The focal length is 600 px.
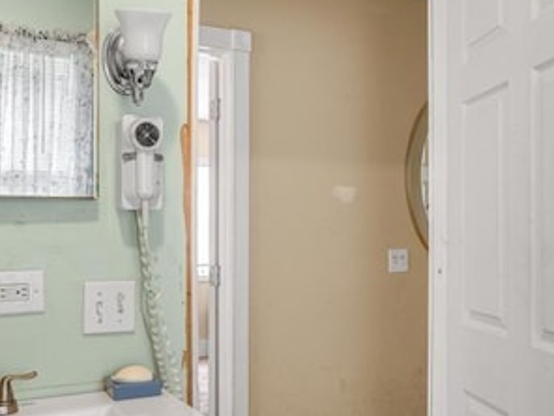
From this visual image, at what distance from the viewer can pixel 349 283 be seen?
9.24 feet

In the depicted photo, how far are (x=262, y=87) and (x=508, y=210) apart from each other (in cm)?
143

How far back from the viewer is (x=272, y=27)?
268 cm

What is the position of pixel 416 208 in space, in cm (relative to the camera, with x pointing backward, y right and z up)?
(-300, 69, -1)

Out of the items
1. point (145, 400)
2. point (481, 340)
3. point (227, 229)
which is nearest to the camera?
point (145, 400)

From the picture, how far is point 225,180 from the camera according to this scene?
8.39 feet

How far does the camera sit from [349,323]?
2.81 metres

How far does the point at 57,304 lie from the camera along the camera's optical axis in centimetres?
130

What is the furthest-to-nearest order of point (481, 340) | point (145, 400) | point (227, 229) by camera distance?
point (227, 229)
point (481, 340)
point (145, 400)

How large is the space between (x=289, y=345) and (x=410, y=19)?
5.60ft

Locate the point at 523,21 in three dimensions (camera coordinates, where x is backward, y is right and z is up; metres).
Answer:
(-1.42, 0.57, 0.43)

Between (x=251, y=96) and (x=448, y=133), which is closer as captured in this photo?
(x=448, y=133)

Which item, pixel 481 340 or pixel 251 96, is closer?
pixel 481 340

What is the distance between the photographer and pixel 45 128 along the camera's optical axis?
4.30ft

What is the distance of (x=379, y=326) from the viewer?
2.88m

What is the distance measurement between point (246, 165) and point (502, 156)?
1.27 metres

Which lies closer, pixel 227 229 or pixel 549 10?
pixel 549 10

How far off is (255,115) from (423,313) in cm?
131

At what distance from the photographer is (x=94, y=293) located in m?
1.33

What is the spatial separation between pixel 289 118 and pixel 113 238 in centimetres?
147

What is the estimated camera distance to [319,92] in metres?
2.77

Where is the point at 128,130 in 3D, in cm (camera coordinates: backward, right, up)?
(-135, -34, 17)

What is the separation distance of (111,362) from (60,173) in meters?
0.45
